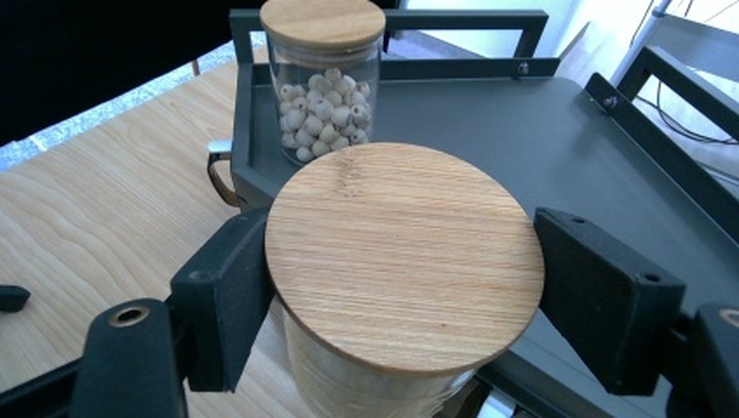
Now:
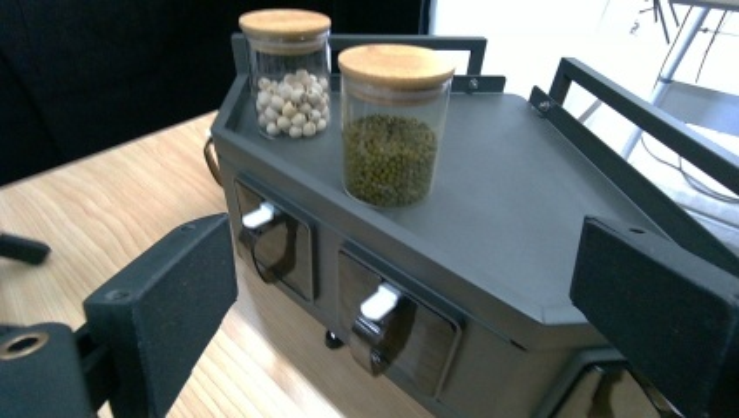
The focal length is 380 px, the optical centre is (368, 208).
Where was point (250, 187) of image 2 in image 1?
hidden
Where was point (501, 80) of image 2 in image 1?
[553, 64]
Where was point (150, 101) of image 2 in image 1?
[93, 44]
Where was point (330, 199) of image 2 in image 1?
hidden
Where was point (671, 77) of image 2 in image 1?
[665, 10]
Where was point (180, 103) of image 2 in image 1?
[129, 45]
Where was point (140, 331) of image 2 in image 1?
on the gripper
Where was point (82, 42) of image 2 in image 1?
out of view
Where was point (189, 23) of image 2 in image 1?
out of view
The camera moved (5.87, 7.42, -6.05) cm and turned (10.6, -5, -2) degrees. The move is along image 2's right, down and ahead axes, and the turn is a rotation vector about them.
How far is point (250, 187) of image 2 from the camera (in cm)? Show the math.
Match in image 1: hidden, so can't triangulate
Estimated depth ≈ 26.9 cm
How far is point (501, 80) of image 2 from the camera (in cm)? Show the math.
Match in image 1: (553, 64)
Lens distortion: small
With the camera's turn undone = (553, 64) rotated by (-10.6, 5, 2) degrees = (589, 142)
Shift in x = 589 - 501 = 88 px
Pixels from centre = 589 - 368 = 221 px
Depth = (focal length * move right - pixels from centre * move ahead) / shift = (380 * 5.87 - 221 * (-6.05)) / 88 = (2230.6 - (-1337.05)) / 88 = 3567.65 / 88 = 40.5 cm
